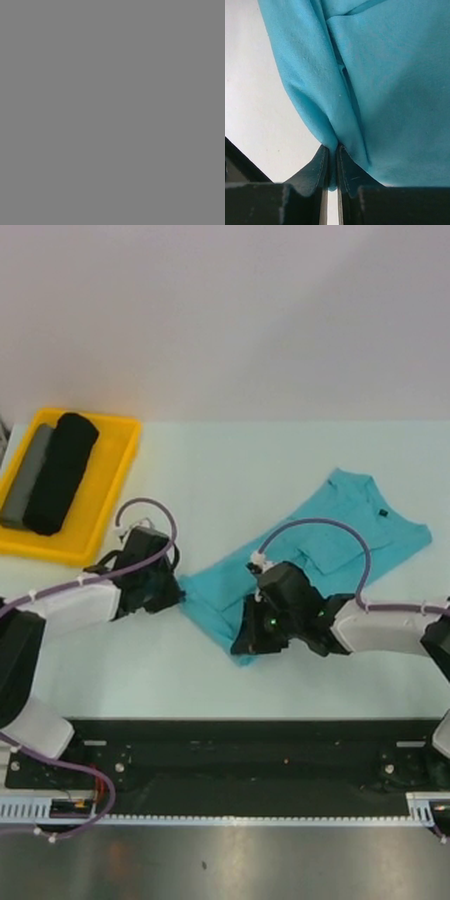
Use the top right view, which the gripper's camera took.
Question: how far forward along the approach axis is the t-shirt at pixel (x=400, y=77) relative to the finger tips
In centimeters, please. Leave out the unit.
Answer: 1.7

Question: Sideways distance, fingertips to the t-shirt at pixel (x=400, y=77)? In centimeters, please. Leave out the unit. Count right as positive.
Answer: +4.0

